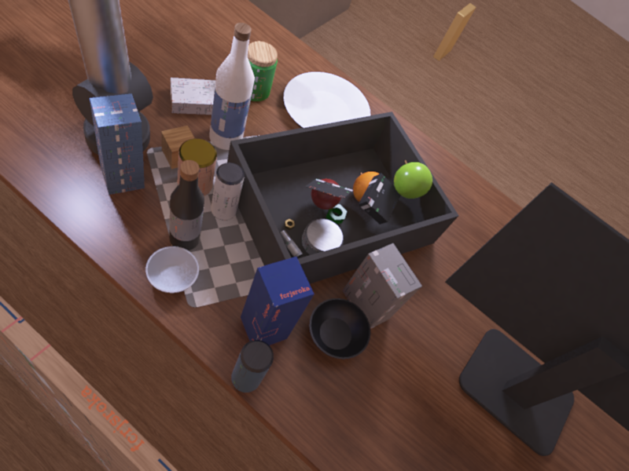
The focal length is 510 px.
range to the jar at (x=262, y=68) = 46 in
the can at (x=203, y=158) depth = 39 in
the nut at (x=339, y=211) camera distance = 45 in
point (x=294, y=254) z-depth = 41 in
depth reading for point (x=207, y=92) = 47 in
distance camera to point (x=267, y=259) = 39 in
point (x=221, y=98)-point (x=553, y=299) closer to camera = Point (x=553, y=299)
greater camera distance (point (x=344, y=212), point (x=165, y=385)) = Point (x=165, y=385)
